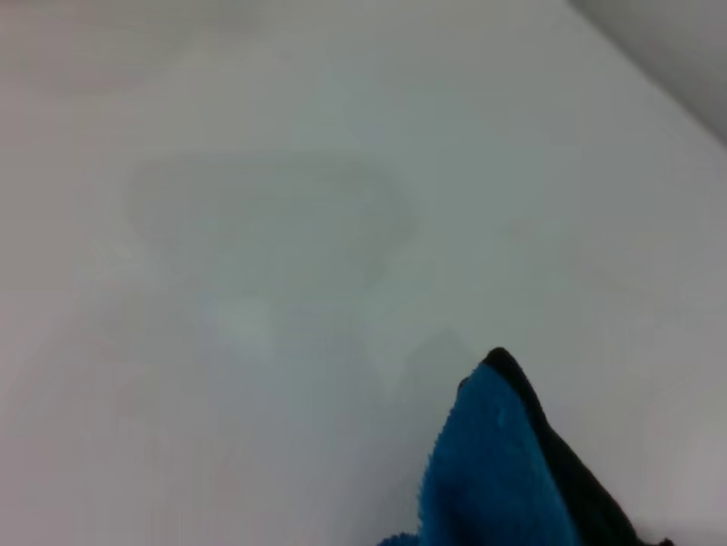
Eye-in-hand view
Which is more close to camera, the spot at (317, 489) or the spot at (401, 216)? The spot at (317, 489) is in front.
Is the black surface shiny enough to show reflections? It does show faint reflections, but the surface is whitish-grey, not black.
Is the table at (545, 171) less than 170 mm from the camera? No
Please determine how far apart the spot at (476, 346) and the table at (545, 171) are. About 92 mm apart.
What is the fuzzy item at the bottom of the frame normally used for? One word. cleaning
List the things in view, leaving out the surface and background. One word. cloth
